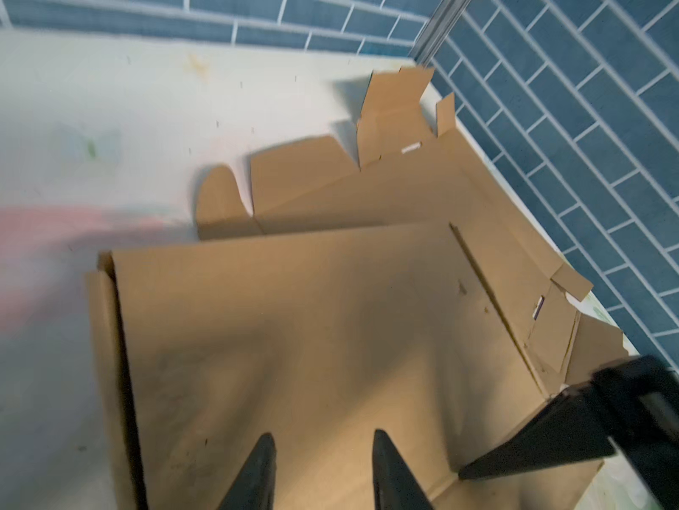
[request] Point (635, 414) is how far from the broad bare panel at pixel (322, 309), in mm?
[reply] Approx. 146 mm.
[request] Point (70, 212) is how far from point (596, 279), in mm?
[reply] Approx. 777 mm.
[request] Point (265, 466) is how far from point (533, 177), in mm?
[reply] Approx. 687 mm.
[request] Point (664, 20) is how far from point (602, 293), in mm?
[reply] Approx. 392 mm.
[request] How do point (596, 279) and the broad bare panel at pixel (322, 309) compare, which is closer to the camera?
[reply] The broad bare panel at pixel (322, 309).
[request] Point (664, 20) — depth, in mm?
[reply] Approx. 451 mm.
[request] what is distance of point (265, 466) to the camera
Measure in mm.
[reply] Approx. 72 mm.
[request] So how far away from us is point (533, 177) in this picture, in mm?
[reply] Approx. 599 mm.
